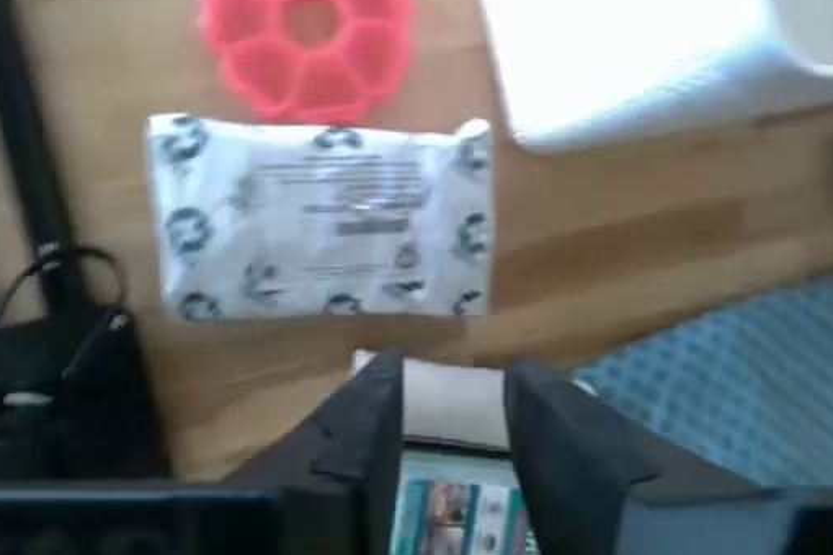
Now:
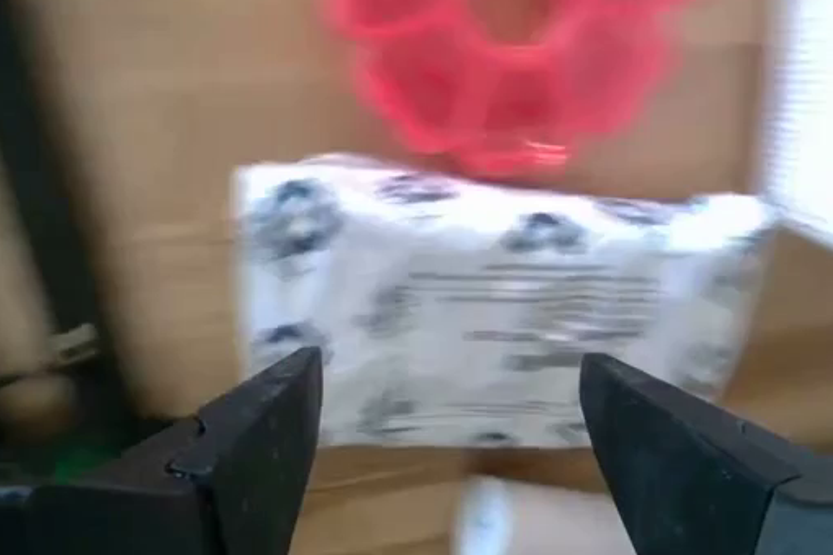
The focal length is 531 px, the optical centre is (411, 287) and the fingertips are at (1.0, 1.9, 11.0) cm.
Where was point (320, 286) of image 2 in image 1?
[200, 179]
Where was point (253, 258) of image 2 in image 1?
[157, 164]
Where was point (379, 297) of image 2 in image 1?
[239, 183]
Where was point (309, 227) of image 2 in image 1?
[188, 142]
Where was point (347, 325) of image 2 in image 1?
[220, 205]
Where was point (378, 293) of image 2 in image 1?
[238, 180]
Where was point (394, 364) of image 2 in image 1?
[256, 234]
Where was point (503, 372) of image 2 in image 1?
[333, 238]
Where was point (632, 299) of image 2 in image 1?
[405, 178]
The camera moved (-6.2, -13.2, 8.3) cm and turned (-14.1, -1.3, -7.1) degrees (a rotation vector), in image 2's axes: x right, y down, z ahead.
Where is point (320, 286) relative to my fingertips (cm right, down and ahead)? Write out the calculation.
In image 1: (200, 179)
Lens distortion: small
With the camera's turn undone = (200, 179) rotated by (14.1, 1.3, 7.1) degrees = (220, 7)
Disparity in y = 7 - 286 = -279 px
Pixels from centre = 7 - 287 = -280 px
Depth = (focal length * move down - pixels from centre * move ahead) / disparity = (531 * (-13.2) - (-280) * 8.3) / (-279) = (-7009.2 - (-2324)) / (-279) = -4685.2 / (-279) = 16.8 cm
Right of the camera = (x - centre x) * depth / focal length = (320 - 411) * 16.8 / 531 = -2.9 cm
Down from the camera = (y - centre y) * depth / focal length = (286 - 287) * 16.8 / 531 = 0.0 cm
Offset = (right, down, depth) - fingertips = (-2.9, 0.0, 16.8) - (1.0, 1.9, 11.0) = (-3.9, -1.9, 5.8) cm
Would the fingertips close on that exact spot? no
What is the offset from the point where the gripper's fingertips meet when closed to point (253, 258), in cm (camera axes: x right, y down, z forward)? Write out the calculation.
In image 1: (157, 164)
Lens distortion: small
With the camera's turn undone = (157, 164) rotated by (14.1, 1.3, 7.1) degrees = (174, -17)
Disparity in y = -17 - 258 = -275 px
Pixels from centre = -17 - 287 = -304 px
Depth = (focal length * move down - pixels from centre * move ahead) / disparity = (531 * (-13.2) - (-304) * 8.3) / (-275) = (-7009.2 - (-2523.2)) / (-275) = -4486 / (-275) = 16.3 cm
Right of the camera = (x - centre x) * depth / focal length = (253 - 411) * 16.3 / 531 = -4.9 cm
Down from the camera = (y - centre y) * depth / focal length = (258 - 287) * 16.3 / 531 = -0.9 cm
Offset = (right, down, depth) - fingertips = (-4.9, -0.9, 16.3) - (1.0, 1.9, 11.0) = (-5.9, -2.8, 5.3) cm
Would the fingertips close on that exact spot? no
